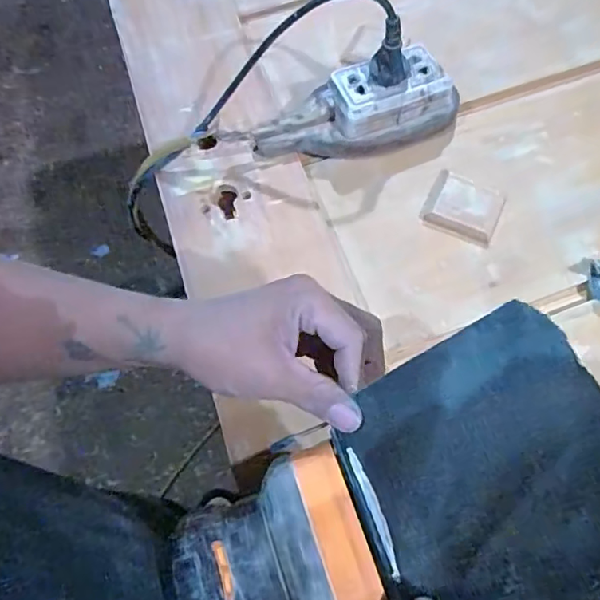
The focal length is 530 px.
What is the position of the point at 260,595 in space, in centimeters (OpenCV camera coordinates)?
(-2.0, 15.1, 28.3)

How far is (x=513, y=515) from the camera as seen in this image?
0.224 m

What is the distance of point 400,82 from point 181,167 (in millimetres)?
221

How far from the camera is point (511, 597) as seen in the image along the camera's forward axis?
22.0 cm

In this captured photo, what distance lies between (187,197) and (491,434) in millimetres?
354

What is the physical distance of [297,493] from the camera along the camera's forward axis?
0.936ft

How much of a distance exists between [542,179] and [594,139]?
0.080m

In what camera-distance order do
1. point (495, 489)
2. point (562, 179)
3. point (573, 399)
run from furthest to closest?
point (562, 179) → point (495, 489) → point (573, 399)

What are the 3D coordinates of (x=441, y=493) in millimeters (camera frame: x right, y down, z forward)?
(67, 90, 252)

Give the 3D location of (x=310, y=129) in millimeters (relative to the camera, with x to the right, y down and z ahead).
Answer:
(11, -164, 493)

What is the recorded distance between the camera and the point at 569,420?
0.681 ft

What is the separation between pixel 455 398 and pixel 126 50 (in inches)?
21.69

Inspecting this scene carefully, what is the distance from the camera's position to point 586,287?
1.436 ft

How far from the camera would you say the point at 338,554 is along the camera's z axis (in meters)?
0.269

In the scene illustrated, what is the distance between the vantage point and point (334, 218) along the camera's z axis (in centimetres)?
48.8

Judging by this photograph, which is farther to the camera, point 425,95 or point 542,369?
point 425,95

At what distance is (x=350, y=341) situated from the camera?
0.281 meters

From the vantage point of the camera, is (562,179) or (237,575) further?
(562,179)

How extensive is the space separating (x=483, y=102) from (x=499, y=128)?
36 mm

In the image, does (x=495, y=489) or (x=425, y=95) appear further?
(x=425, y=95)

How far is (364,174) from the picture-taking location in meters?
0.505

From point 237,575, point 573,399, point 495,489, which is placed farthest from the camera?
point 237,575

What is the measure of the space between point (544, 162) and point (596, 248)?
102 millimetres
